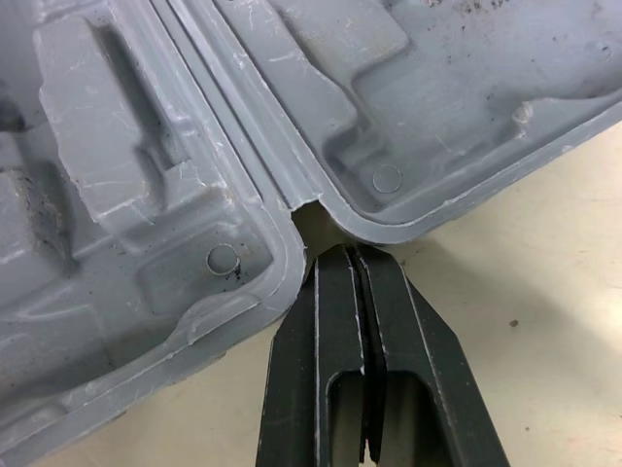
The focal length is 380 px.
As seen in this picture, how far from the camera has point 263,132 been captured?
90 mm

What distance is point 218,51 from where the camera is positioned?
0.10 meters

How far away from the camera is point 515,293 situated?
0.10m

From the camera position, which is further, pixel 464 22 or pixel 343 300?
pixel 464 22

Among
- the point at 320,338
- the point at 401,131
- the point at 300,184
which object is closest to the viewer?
the point at 320,338

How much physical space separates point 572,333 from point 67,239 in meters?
0.14

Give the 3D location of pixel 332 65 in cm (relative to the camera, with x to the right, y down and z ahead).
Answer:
(0.6, -4.6, 10.5)

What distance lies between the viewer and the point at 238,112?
0.304ft

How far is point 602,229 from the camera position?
0.11m

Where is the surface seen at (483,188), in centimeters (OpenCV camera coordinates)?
(4.0, -1.1, 8.8)

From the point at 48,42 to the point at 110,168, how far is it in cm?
4.5

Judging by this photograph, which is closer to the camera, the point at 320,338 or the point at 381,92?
the point at 320,338

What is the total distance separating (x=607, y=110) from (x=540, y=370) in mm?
67

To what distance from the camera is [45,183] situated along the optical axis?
0.10m

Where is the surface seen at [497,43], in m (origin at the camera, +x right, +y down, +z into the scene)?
(0.056, -0.057, 0.114)

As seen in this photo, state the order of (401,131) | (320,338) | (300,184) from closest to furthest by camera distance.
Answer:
(320,338) < (300,184) < (401,131)

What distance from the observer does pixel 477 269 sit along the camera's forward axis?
0.10 metres

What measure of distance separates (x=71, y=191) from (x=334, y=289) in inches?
3.02

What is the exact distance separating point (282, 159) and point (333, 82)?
0.093 ft

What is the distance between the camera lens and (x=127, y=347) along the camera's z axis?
0.09 metres

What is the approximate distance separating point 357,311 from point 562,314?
0.07 meters

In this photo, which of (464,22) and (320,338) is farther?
(464,22)

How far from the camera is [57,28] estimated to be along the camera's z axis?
10.5 centimetres
